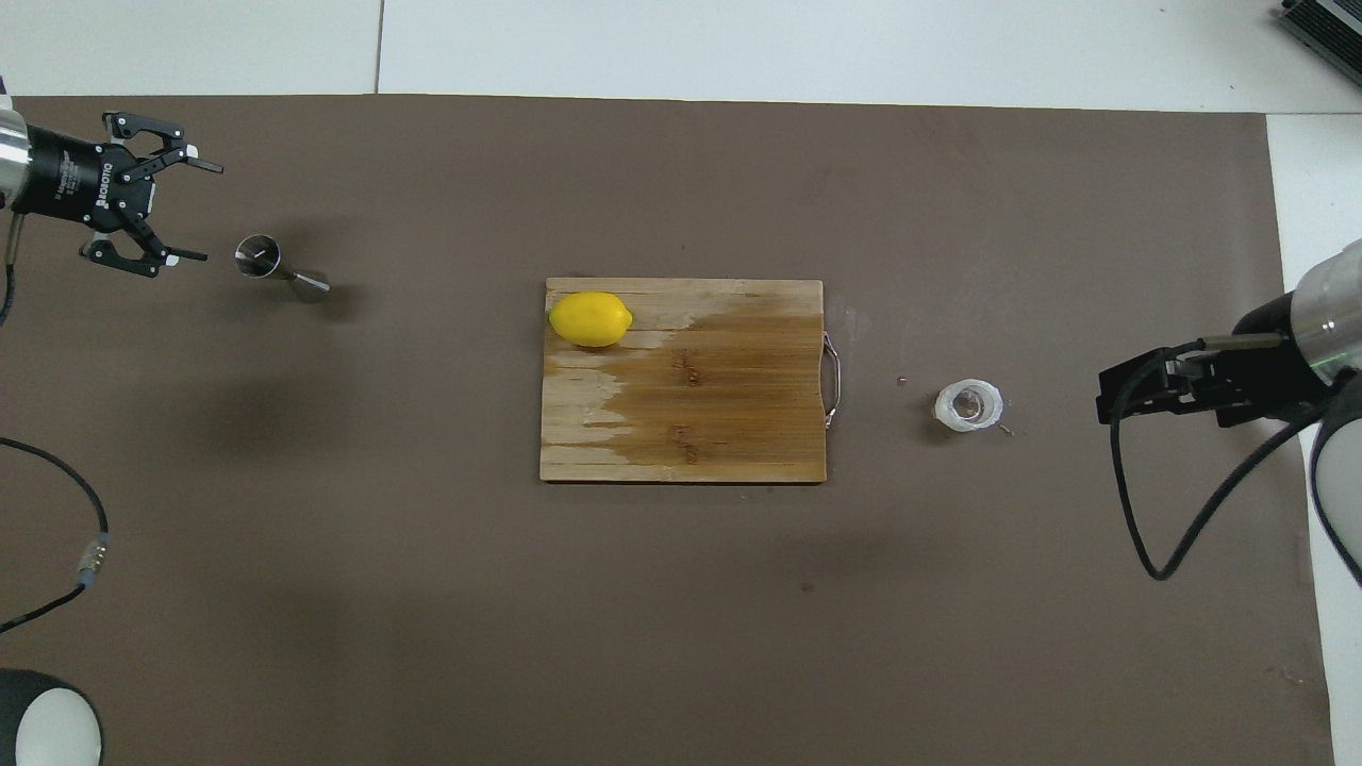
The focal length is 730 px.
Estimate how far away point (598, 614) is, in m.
0.847
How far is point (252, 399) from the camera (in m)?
0.863
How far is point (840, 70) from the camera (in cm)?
94.1
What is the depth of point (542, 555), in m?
0.855
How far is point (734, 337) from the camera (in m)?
0.873
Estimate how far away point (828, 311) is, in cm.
89.4
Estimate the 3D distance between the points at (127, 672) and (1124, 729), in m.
1.132
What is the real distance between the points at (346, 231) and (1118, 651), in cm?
104.8
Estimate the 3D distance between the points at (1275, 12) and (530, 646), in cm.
125.3
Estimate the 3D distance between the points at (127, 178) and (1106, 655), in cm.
115.2
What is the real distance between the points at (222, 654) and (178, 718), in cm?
8.4
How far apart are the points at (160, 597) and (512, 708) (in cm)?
41.8
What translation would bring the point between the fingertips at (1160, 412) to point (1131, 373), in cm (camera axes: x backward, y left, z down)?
7.4, 6.7, -2.8
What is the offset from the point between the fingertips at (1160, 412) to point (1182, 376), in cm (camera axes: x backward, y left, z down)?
9.7, 5.0, -2.6
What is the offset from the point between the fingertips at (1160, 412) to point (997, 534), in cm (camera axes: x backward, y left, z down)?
-30.7, -1.1, 15.6
